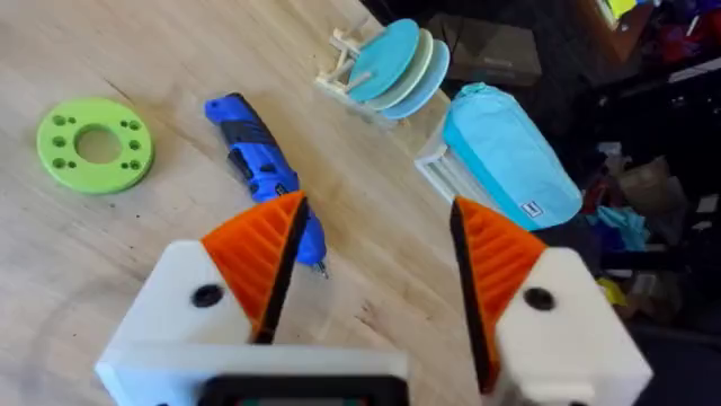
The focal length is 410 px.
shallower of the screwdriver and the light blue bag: screwdriver
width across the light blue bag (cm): 10.1
